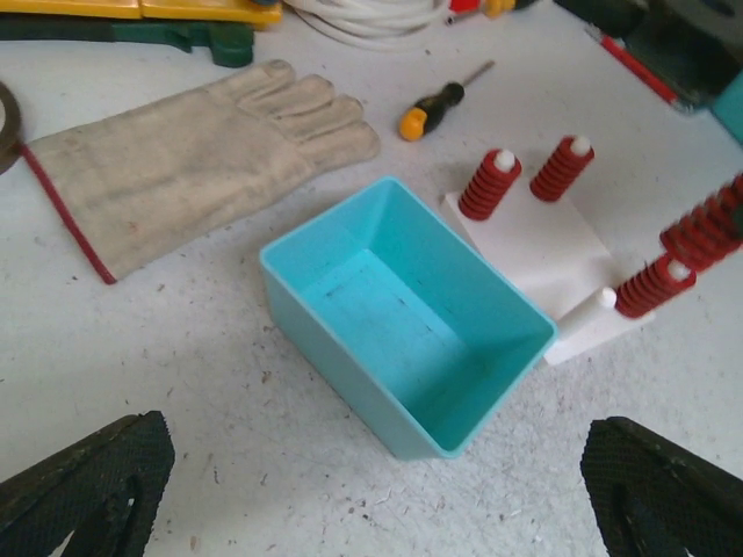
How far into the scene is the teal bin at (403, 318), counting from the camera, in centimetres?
32.1 centimetres
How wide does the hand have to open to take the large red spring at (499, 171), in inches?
1.1 inches
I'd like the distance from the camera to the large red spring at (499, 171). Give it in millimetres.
330 millimetres
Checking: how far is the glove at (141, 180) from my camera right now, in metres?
0.310 metres
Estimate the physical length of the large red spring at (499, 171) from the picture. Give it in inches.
2.3 inches
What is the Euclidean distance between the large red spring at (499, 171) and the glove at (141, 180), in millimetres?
253 millimetres
